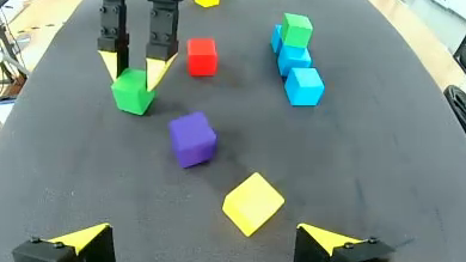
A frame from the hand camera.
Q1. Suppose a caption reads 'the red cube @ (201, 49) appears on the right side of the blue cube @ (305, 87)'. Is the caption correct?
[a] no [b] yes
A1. [a]

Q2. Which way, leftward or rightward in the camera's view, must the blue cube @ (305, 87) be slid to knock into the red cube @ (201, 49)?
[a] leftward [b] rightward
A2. [a]

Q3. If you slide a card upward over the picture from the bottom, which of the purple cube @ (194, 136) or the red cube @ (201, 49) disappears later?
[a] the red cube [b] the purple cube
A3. [a]

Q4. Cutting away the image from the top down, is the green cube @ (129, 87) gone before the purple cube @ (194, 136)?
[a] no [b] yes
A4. [b]

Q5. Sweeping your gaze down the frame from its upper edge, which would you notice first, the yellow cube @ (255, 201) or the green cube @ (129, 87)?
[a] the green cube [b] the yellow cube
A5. [a]

